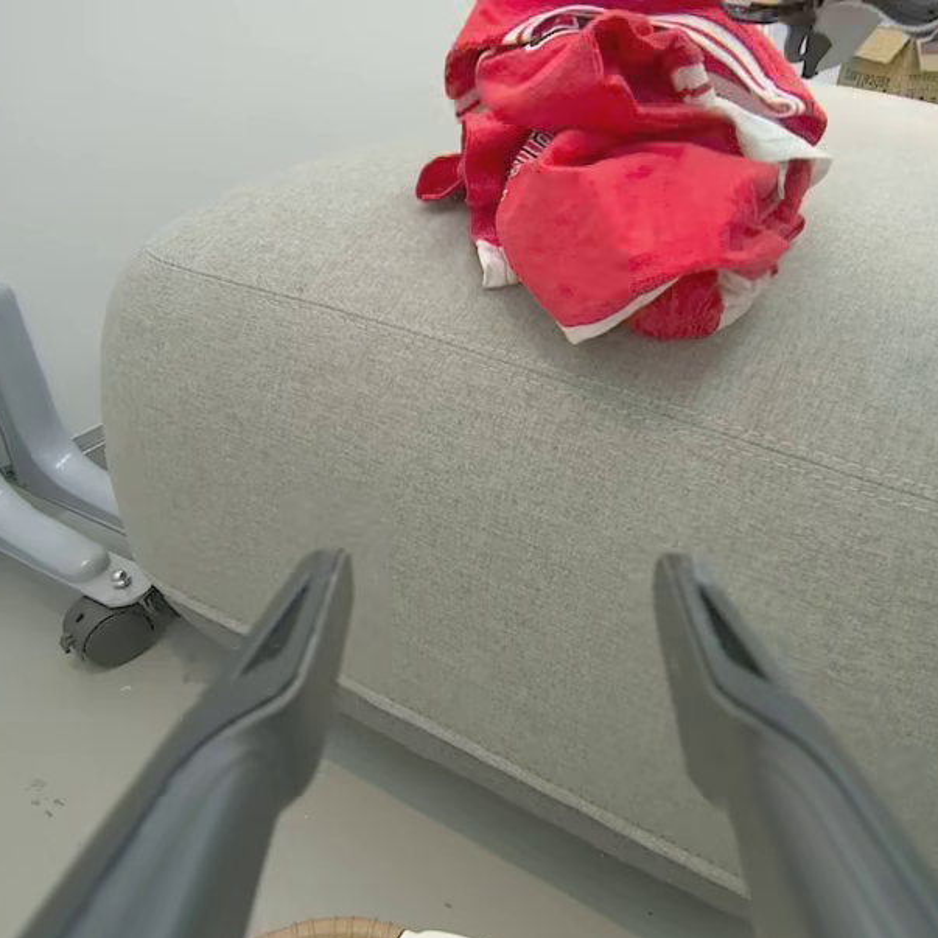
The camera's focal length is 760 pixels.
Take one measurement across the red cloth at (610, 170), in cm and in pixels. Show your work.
True span ≈ 19.5 cm
Opposite edges: (423, 170), (822, 170)
Span in pixels = 822 − 423 = 399 px
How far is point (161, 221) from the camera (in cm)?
71.6
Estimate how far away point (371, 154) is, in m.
0.482
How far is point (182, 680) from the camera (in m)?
0.585
